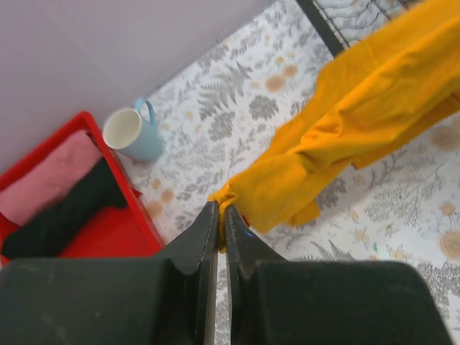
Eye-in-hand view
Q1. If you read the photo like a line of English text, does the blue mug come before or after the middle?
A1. before

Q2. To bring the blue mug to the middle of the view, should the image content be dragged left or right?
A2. right

